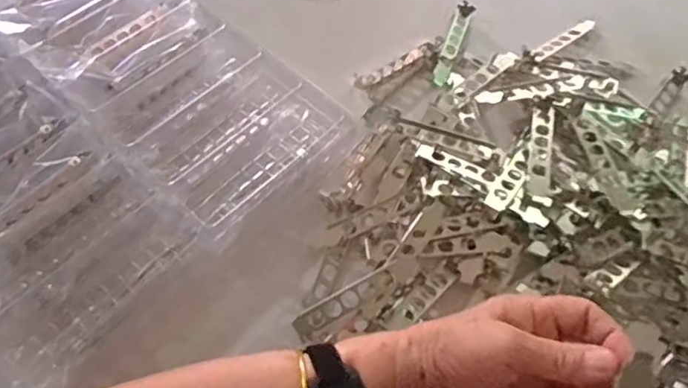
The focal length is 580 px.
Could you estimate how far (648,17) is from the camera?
74.5 centimetres

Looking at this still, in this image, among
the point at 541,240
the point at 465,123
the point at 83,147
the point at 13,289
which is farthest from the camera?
the point at 465,123

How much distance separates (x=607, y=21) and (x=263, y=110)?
44.3 cm

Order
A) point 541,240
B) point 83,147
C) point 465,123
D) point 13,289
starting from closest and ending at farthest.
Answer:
point 13,289 → point 83,147 → point 541,240 → point 465,123

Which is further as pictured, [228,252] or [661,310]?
[661,310]

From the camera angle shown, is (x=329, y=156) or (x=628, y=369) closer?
(x=628, y=369)

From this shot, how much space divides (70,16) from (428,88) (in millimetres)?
377

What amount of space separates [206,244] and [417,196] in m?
0.198

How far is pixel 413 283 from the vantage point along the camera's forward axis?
20.06 inches

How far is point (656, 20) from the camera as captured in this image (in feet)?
2.444

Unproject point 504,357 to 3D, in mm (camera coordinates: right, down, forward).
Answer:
(97, 101, 393)

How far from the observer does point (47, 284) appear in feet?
1.421

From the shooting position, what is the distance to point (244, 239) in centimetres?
48.8

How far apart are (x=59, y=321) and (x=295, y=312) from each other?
187 mm

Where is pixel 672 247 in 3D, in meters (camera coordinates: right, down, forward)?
(0.272, 0.043, 0.546)

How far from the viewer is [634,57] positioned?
0.698 metres

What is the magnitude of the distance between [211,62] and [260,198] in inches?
6.47

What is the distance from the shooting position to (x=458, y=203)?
538 millimetres

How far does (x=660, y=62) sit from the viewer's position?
698 millimetres

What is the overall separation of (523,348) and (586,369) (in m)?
0.039

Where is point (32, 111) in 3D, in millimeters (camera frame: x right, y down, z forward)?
(-270, -71, 466)

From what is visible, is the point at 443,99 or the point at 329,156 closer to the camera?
the point at 329,156

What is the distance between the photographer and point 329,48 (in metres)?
0.645
